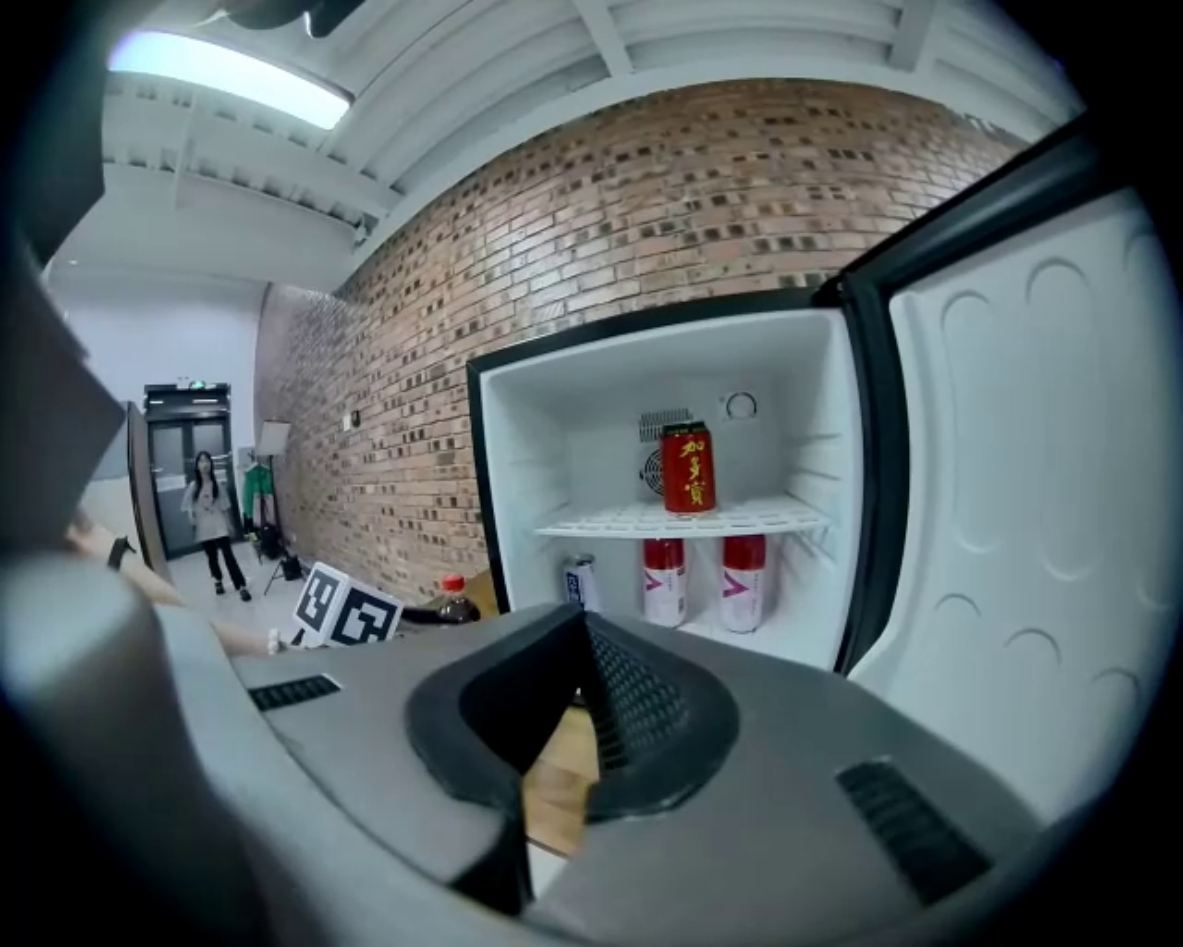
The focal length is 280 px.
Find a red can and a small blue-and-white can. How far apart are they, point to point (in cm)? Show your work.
Red can: pixel (688, 467), depth ≈ 31.5 cm
Small blue-and-white can: pixel (583, 585), depth ≈ 38.9 cm
Gap in the image plane ≈ 21.4 cm
Depth gap = 38.9 - 31.5 = 7.4 cm
Straight-line distance = √(gap in the image plane² + depth gap²) = √(21.4² + 7.4²) = 22.6 cm
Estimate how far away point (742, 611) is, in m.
0.357
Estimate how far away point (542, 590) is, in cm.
36.8
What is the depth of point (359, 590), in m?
0.194
